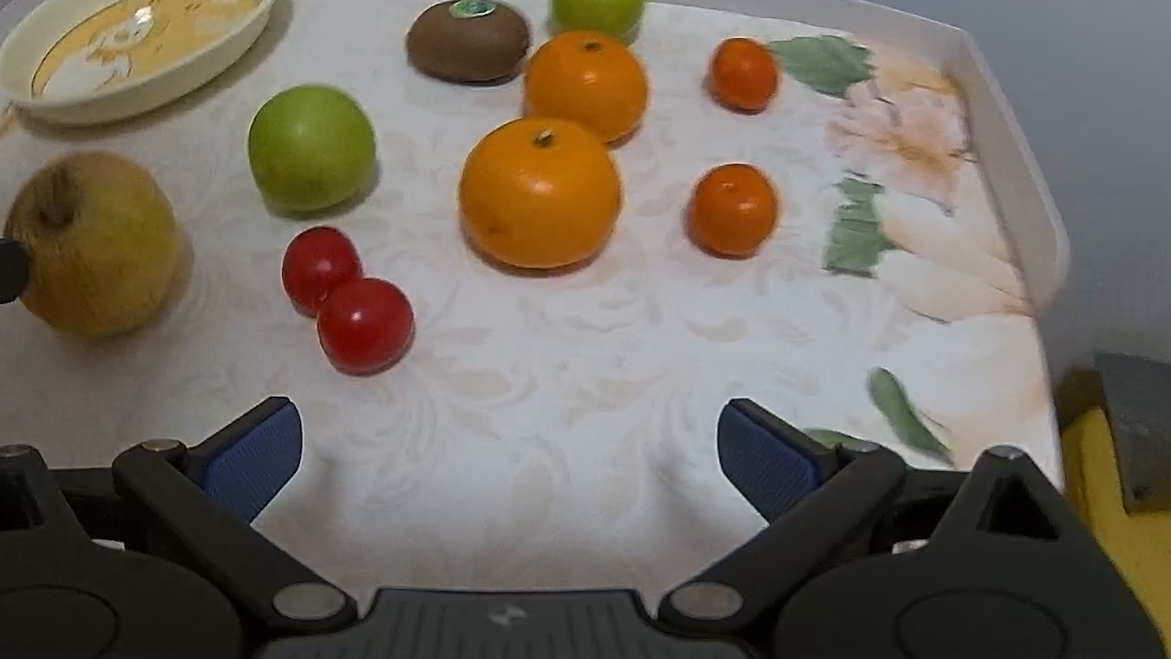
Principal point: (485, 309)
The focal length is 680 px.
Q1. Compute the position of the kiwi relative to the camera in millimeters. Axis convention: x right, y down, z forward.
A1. (-18, -102, 330)

